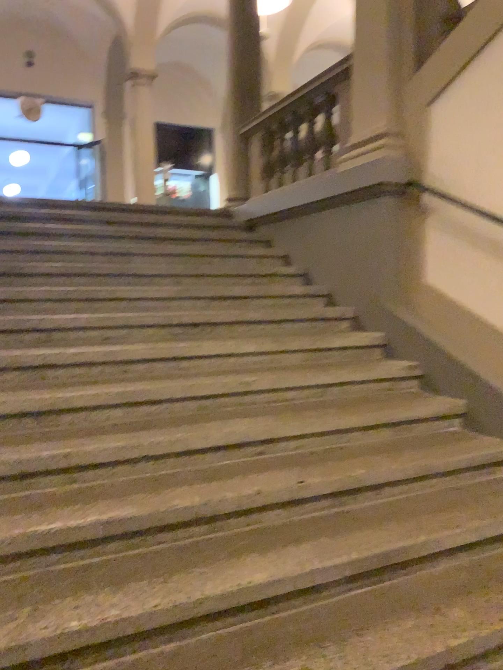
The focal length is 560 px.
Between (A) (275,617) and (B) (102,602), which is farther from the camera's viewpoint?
(A) (275,617)

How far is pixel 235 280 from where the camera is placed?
160 inches

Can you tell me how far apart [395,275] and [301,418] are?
4.48ft

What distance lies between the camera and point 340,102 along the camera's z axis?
163 inches

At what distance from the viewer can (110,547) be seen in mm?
1909

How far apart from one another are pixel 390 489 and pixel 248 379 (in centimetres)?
91

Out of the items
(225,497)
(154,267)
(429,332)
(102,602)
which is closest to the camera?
(102,602)

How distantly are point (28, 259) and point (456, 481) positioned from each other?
298cm

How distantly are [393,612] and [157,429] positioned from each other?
1183 millimetres

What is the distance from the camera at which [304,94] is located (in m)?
4.78

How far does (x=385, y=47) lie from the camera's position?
359 cm

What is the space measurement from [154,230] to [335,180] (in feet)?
5.77

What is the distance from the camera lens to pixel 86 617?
1568 millimetres

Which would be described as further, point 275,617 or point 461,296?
point 461,296

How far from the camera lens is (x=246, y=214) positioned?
4949 millimetres

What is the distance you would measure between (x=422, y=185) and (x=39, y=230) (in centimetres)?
285

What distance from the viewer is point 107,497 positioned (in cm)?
204

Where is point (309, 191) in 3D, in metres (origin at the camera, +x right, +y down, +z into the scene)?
(0.43, -1.00, 4.08)

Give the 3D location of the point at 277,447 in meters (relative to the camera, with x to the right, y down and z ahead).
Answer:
(0.12, 0.54, 2.52)

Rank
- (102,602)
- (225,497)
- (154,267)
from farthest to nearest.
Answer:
1. (154,267)
2. (225,497)
3. (102,602)

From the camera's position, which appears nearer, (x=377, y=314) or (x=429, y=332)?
(x=429, y=332)

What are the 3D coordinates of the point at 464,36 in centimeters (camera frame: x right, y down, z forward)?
(116, -159, 304)

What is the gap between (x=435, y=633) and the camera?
5.71 ft
